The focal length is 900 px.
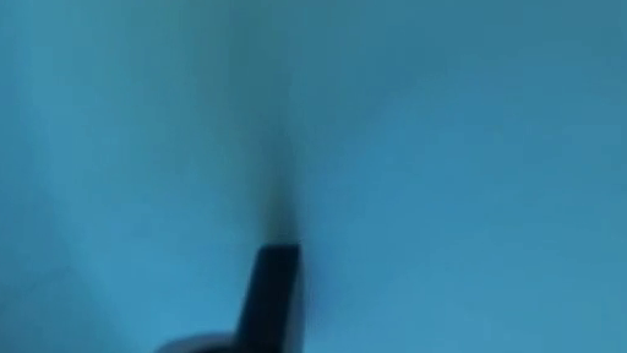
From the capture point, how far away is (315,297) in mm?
162

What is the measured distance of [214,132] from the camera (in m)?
0.15

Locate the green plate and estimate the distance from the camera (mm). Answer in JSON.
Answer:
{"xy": [514, 99], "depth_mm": 161}

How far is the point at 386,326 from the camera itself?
0.17 m

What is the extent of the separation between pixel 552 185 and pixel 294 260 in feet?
0.17

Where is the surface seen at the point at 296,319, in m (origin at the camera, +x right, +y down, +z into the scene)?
(-0.002, 0.022, 0.142)

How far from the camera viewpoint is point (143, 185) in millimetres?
154

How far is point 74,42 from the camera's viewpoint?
0.484ft

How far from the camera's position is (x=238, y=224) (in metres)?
0.16

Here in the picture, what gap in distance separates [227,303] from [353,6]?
56 mm

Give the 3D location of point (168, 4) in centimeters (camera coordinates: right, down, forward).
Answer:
(-2.4, -2.8, 14.9)

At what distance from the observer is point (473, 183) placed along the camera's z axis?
0.533 ft

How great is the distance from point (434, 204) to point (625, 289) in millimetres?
43

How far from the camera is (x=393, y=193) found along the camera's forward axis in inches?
6.34

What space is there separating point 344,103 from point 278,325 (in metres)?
0.04
